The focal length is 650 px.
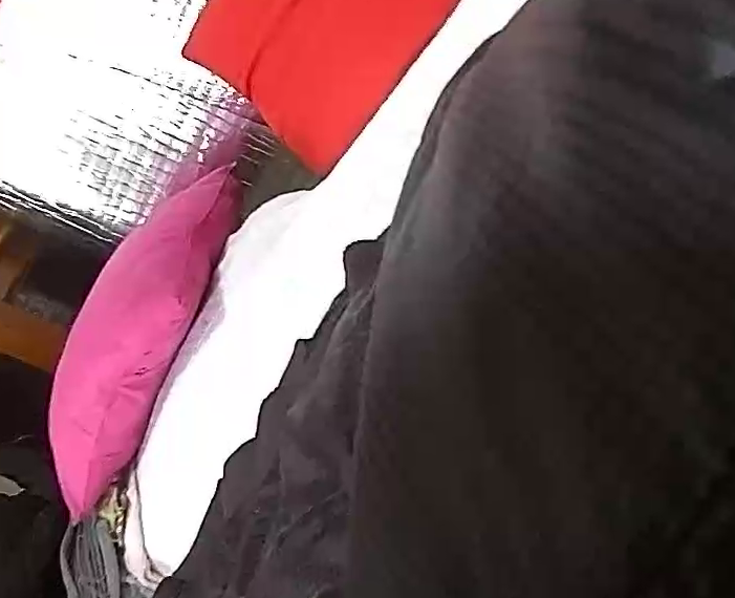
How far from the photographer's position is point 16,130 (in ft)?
2.916

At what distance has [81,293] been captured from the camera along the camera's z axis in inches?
39.32

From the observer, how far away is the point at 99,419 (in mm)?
659

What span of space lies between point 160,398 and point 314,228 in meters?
0.259

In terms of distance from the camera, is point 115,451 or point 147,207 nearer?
point 115,451

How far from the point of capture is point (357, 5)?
25.95 inches

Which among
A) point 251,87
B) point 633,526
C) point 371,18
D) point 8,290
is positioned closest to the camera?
point 633,526

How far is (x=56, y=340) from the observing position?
3.017 feet

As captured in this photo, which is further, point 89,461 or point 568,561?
point 89,461

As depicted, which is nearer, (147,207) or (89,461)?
(89,461)

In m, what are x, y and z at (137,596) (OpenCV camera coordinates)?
(-0.301, 0.352, 0.703)

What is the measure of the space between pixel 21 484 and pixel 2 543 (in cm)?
13.3

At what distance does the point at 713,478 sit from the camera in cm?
5.5

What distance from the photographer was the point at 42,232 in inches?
39.05

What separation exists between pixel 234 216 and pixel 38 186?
424mm

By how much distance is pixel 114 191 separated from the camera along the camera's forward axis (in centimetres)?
97.1

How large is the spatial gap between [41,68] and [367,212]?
2.256ft

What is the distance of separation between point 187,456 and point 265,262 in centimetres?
21.9

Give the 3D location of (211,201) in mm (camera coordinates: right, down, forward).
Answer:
(-193, -118, 766)

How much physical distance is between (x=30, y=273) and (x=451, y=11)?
771mm

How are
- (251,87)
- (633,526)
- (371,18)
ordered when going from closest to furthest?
(633,526) < (371,18) < (251,87)

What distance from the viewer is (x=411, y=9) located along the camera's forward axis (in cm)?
62.1

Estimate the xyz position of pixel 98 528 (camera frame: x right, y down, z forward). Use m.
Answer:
(-0.357, 0.277, 0.738)
